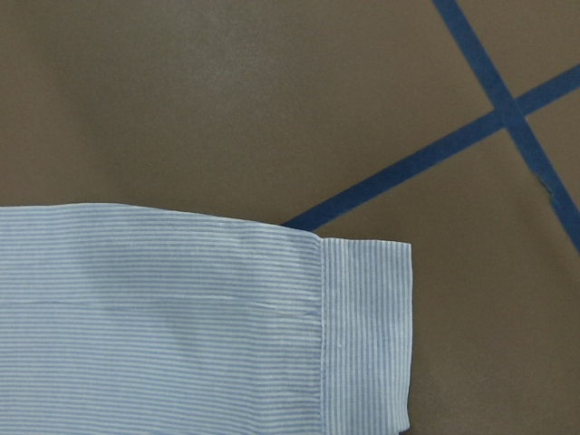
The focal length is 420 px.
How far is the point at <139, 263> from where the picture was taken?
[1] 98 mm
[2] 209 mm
[2]
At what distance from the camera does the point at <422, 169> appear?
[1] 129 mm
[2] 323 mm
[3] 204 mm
[3]
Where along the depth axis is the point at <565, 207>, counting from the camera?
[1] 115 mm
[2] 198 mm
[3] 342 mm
[2]
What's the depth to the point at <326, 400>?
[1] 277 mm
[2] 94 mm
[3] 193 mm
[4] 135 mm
[3]
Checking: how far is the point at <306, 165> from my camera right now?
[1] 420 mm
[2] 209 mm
[2]
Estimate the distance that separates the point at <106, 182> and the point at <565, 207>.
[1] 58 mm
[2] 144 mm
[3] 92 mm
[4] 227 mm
[4]
